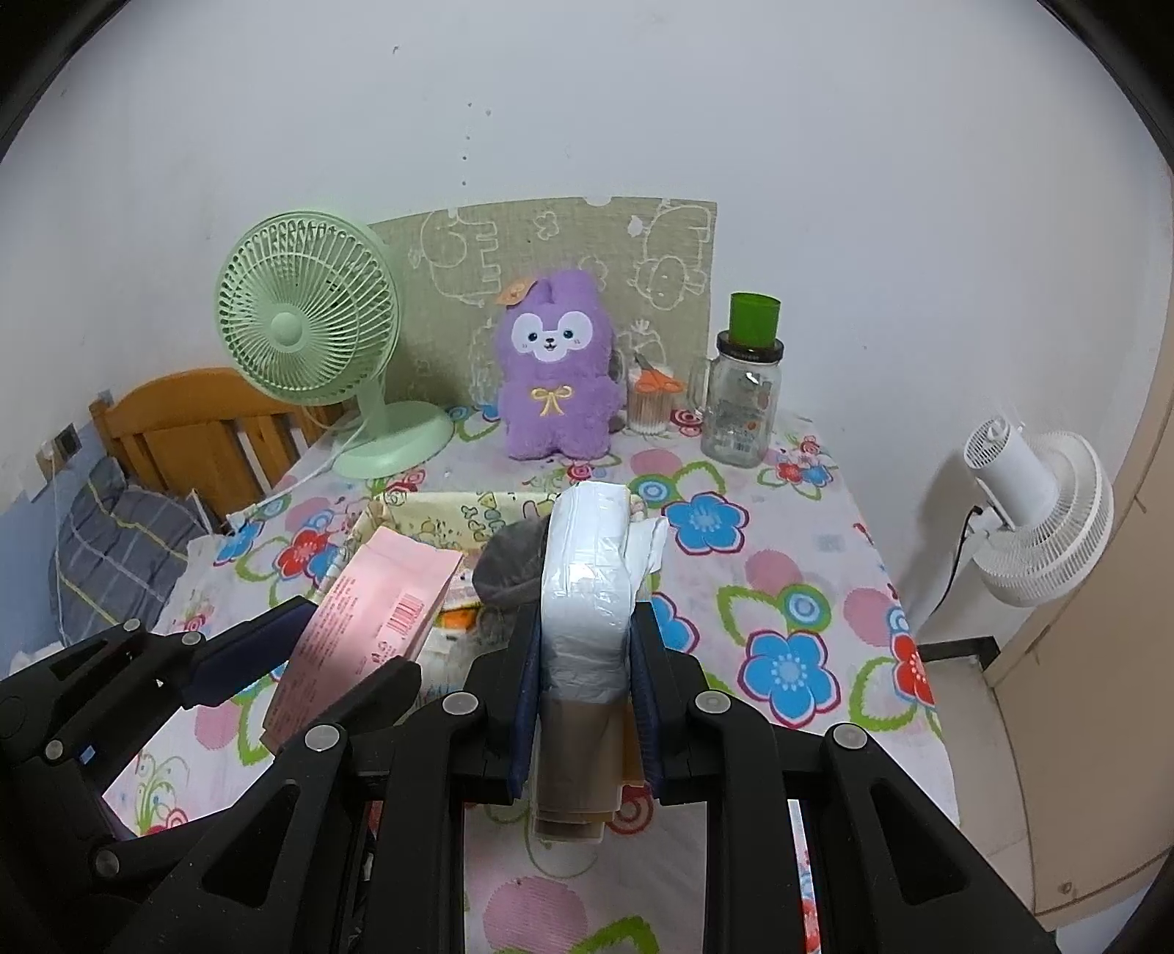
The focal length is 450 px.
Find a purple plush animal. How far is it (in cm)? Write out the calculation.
Location: (560, 398)
Edges: (502, 367), (608, 363)
Size in pixels = sqrt((608 - 502)^2 + (367 - 363)^2) = 106 px
True size ≈ 12.0 cm
Depth = focal length * true size / size in pixels = 450 * 12.0 / 106 = 50.9 cm
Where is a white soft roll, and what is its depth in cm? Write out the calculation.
Location: (588, 581)
Edges: (542, 585), (635, 598)
Size in pixels = sqrt((635 - 542)^2 + (598 - 585)^2) = 94 px
True size ≈ 2.4 cm
Depth = focal length * true size / size in pixels = 450 * 2.4 / 94 = 11.5 cm
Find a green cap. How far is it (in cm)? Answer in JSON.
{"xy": [752, 312], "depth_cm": 39.5}
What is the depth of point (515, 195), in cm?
45.1
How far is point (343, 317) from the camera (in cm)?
34.9
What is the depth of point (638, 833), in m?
0.212
